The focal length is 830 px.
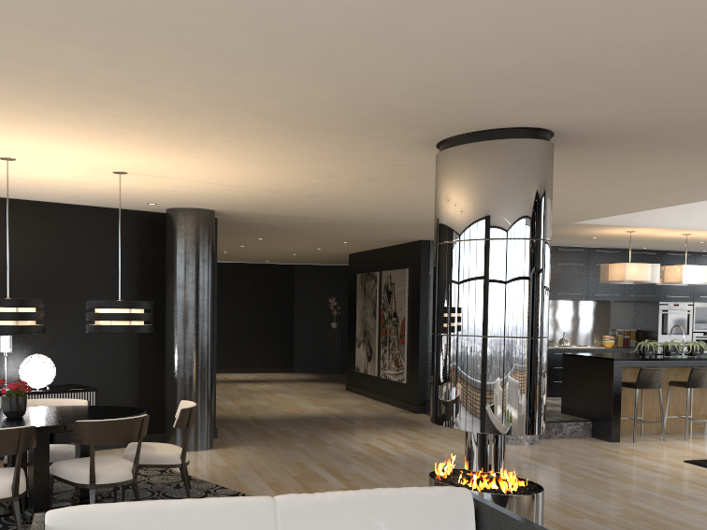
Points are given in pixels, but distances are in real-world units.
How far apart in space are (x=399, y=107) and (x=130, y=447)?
393 cm

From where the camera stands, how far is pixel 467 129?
510 centimetres

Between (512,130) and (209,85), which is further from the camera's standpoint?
(512,130)

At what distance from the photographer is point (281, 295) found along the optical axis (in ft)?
67.9

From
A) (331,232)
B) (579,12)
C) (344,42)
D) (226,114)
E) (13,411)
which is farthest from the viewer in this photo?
(331,232)

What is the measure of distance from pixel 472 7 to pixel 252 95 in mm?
1594

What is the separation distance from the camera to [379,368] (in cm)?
1464

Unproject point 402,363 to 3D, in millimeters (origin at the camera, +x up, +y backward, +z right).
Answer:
(-1615, -13482, 807)

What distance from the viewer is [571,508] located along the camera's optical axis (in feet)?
22.3

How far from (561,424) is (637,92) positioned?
7.15 m

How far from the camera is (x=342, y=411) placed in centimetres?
1297

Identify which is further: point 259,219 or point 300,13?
point 259,219

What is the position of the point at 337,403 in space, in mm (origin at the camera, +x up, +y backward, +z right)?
(-2394, -14124, -283)

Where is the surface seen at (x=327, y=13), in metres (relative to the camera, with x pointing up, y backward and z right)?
(0.93, -3.17, -0.10)

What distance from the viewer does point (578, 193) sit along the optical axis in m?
7.76

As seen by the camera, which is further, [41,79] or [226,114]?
[226,114]

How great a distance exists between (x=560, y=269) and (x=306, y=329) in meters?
8.52

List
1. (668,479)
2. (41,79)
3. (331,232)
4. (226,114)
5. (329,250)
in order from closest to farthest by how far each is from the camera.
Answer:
1. (41,79)
2. (226,114)
3. (668,479)
4. (331,232)
5. (329,250)

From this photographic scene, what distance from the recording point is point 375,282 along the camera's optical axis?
14.9 meters

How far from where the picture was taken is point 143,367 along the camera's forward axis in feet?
31.2

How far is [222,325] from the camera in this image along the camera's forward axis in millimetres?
20189

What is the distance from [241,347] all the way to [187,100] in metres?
16.2

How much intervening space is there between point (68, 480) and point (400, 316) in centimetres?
821
